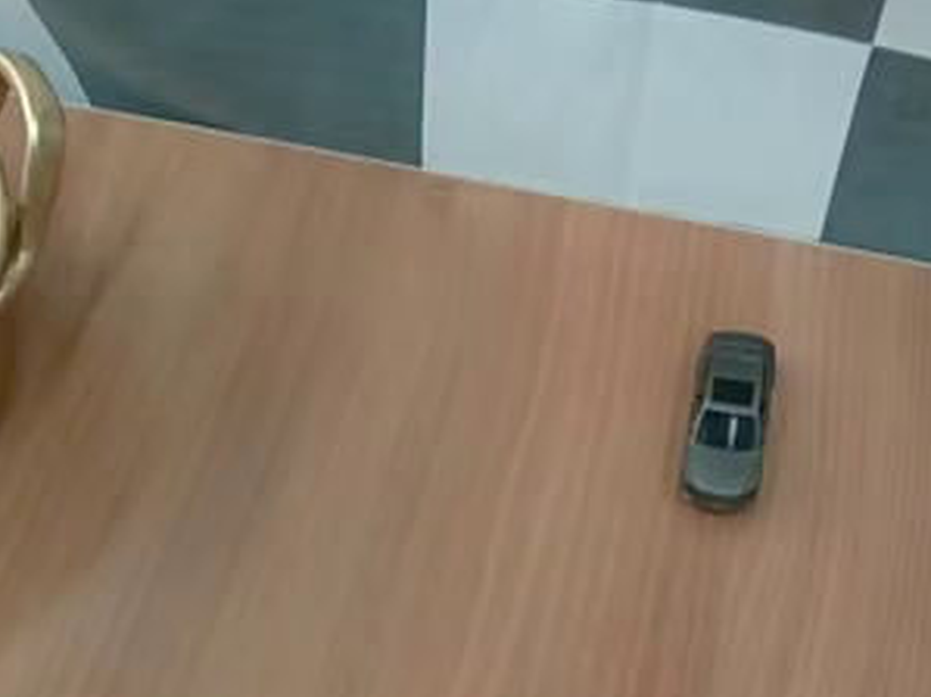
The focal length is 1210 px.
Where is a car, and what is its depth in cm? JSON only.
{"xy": [739, 362], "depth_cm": 41.2}
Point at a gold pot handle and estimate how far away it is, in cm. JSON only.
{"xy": [7, 73], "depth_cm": 36.7}
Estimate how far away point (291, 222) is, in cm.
45.8
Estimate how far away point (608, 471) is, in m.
0.42
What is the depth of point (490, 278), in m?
0.45
